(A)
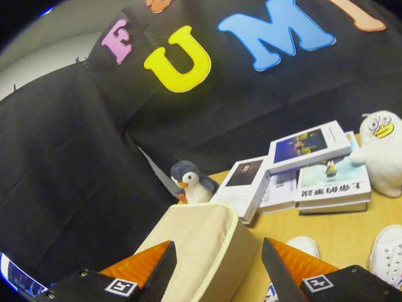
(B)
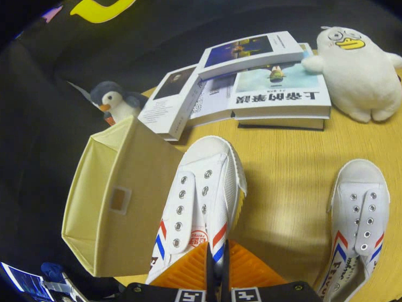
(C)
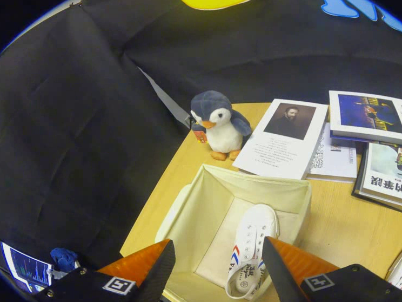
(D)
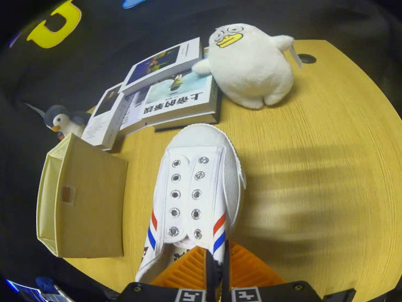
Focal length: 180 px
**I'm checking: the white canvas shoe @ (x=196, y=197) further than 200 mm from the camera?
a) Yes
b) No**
b

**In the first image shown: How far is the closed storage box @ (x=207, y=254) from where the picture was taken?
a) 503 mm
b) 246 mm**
b

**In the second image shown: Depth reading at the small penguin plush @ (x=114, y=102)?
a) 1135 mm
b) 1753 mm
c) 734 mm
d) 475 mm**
d

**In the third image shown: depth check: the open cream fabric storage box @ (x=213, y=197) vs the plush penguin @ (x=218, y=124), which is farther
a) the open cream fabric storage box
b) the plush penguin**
b

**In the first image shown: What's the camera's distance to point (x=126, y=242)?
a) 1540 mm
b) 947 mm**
b

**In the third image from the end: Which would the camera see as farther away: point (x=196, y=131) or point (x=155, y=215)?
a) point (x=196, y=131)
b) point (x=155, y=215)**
a

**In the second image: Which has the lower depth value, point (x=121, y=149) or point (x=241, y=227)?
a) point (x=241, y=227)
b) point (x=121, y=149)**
b

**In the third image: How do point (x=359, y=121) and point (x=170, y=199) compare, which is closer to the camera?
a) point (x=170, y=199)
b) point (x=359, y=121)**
b

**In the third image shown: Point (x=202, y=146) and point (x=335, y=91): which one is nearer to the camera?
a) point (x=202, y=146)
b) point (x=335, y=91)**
b

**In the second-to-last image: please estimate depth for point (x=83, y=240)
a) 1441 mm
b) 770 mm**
b

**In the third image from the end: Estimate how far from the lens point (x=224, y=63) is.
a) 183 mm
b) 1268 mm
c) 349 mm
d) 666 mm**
c

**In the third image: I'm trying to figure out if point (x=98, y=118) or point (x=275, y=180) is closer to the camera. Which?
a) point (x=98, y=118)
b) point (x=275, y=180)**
b

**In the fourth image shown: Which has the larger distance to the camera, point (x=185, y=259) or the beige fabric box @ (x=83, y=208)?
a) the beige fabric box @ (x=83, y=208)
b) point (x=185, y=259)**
a

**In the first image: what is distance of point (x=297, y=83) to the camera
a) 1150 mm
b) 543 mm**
b

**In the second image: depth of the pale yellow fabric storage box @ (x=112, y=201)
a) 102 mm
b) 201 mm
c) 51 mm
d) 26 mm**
b

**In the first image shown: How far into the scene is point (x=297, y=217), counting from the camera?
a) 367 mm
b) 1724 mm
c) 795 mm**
a

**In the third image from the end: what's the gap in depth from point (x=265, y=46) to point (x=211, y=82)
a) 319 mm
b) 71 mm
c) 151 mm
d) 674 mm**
c

